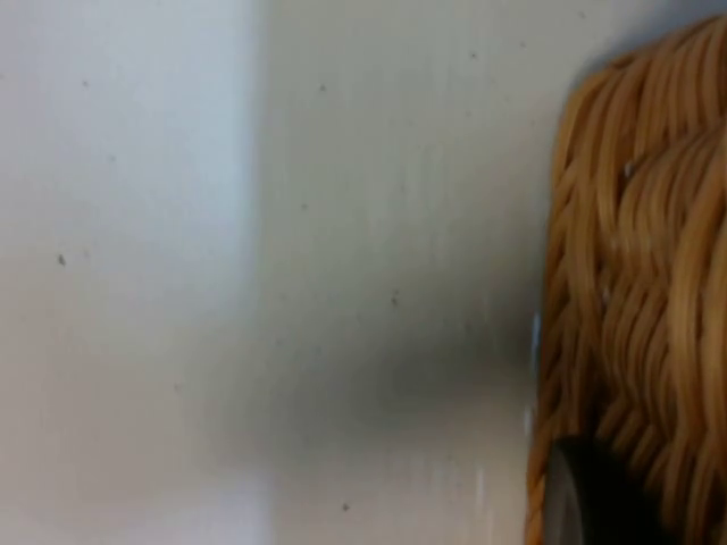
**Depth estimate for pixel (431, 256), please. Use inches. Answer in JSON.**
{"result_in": 5.0}

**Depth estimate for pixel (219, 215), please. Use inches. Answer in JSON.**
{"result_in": 4.4}

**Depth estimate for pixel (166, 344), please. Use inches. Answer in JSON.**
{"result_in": 4.6}

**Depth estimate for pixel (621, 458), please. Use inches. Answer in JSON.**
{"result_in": 4.1}

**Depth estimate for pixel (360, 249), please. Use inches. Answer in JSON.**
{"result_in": 4.8}

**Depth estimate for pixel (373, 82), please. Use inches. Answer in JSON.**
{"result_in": 4.7}

